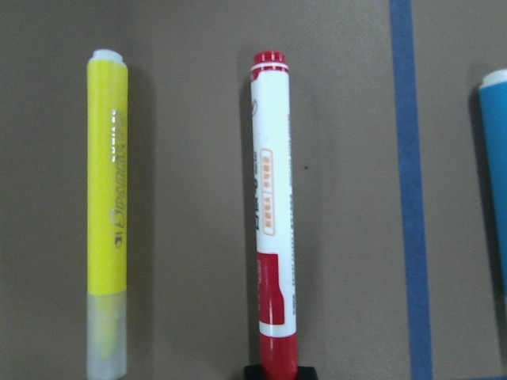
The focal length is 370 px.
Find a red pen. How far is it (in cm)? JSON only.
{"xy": [270, 69], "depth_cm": 14.0}
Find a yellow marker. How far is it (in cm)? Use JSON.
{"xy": [108, 74], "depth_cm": 14.5}
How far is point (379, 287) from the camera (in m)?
0.163
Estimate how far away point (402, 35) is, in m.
0.165
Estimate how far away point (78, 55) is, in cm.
16.0
